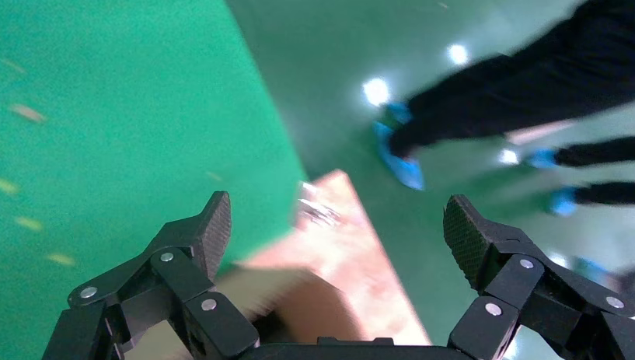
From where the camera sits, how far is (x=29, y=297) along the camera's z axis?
0.366 m

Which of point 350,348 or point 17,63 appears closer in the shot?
point 350,348

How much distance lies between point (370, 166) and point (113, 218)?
84.2cm

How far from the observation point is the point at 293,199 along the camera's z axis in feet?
1.664

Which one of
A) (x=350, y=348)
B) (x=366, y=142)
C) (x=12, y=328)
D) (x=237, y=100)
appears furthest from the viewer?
(x=366, y=142)

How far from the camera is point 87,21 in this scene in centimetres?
43.8

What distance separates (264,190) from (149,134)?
168 millimetres

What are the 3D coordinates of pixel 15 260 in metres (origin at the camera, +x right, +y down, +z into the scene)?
(-0.330, 0.088, 0.367)

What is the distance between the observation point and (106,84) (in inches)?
16.89

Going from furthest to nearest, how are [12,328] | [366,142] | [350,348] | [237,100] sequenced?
[366,142] → [237,100] → [12,328] → [350,348]

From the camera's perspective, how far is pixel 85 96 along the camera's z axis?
41.9cm

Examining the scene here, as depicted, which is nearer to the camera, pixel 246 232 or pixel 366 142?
pixel 246 232

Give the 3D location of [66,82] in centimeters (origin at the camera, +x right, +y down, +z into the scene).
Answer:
(-30.6, -11.8, 41.2)

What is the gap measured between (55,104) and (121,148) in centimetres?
8.9

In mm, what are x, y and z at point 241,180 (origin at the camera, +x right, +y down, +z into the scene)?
(-108, 1, 482)

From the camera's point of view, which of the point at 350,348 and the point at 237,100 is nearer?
the point at 350,348

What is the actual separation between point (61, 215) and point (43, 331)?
0.127 meters

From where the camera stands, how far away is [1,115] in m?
0.390

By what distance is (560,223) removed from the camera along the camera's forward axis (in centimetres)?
144.0

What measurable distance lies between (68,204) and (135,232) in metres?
0.081

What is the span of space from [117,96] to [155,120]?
0.052 m

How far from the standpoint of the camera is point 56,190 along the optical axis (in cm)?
39.7

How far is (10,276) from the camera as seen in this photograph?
14.25 inches
